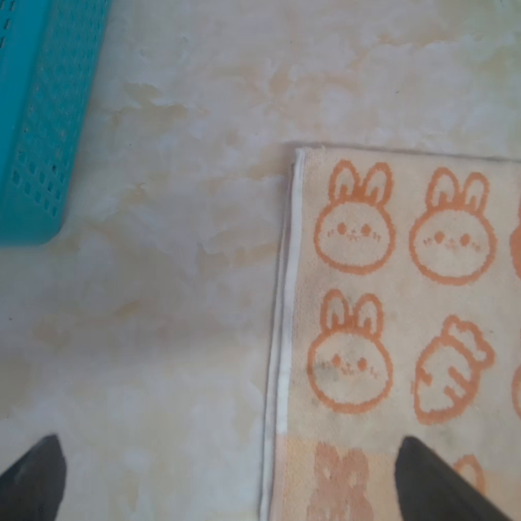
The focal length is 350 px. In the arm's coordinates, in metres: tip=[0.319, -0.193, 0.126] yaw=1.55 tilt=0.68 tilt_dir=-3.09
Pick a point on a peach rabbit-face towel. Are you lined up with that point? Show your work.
Peach rabbit-face towel: pixel (505, 314)
Where the gripper would land, going straight down: (235, 391)
Gap right in the image ≈ 0.165 m
Gap up in the image ≈ 0.041 m
Image right, in the arm's axes = (cos(yaw), sin(yaw)) = (cos(1.55), sin(1.55)) = (0.021, 1.000)
Image up, in the arm's axes = (-sin(yaw), cos(yaw)) = (-1.000, 0.021)
Move = gap right × image right + gap up × image up = 0.165 × (0.021, 1.000) + 0.041 × (-1.000, 0.021) = (-0.038, 0.166) m
Target = tip + move = (0.319, -0.193) + (-0.038, 0.166) = (0.281, -0.027) m
Length of the move = √((-0.038)² + 0.166²) = 0.170 m
Lined up (within 0.02 m)? 0.170 ≥ 0.02, so no
